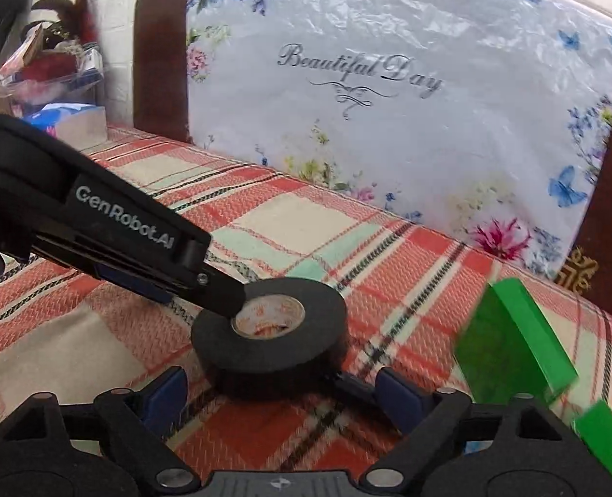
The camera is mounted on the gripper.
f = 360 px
(1) From the camera, how far is pixel (560,214)?
A) 39.2 cm B) 23.7 cm C) 64.9 cm D) 14.3 cm
Solution: B
(2) At what distance from the camera does pixel (152,396) appear?
A) 8.8 cm B) 29.7 cm C) 54.4 cm D) 16.2 cm
Solution: A
(3) Is distance camera to pixel (410,76) smaller than 60 cm?
A) No B) Yes
Solution: B
(4) Work out how far pixel (327,185) is from the camera's viewpoint.
A) 126.9 cm B) 54.6 cm C) 35.8 cm D) 83.2 cm
Solution: C
(5) Check which of pixel (297,421) and pixel (324,180) is farther from the camera.
A) pixel (324,180) B) pixel (297,421)
Solution: A
(6) Estimate the camera's range to pixel (160,452).
A) 12.6 cm B) 5.8 cm C) 1.2 cm D) 2.7 cm
Solution: B
(7) Roughly how far is pixel (152,396) from pixel (324,180) in the actual scene?
A) 29.8 cm B) 154.7 cm C) 51.6 cm D) 89.3 cm
Solution: A
(8) How much is the distance from pixel (410,76) to pixel (327,185)?
A) 23.9 cm B) 13.9 cm
Solution: B
